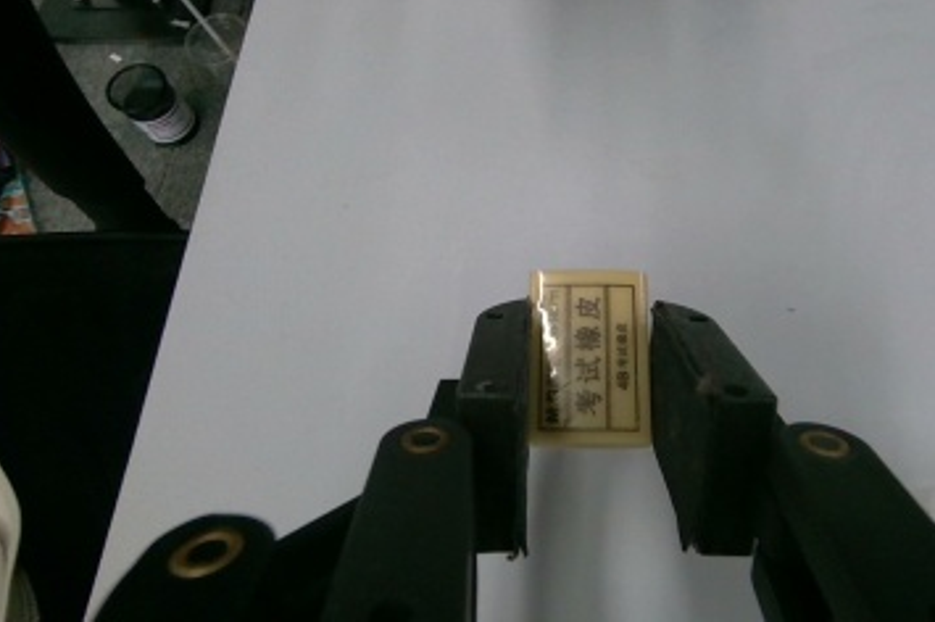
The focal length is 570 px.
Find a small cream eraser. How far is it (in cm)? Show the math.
Location: (588, 351)
Edges: (588, 270), (591, 444)
Size in the image = √((591 − 588)² + (444 − 270)²) = 174 px
Actual size ≈ 2.9 cm
Depth = focal length × actual size ÷ size in the image = 570 × 2.9 ÷ 174 = 9.5 cm
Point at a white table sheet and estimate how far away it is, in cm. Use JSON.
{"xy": [767, 148], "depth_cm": 16.1}
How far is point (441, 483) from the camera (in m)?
0.061
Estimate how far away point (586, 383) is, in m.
0.095
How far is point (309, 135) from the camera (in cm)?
16.6
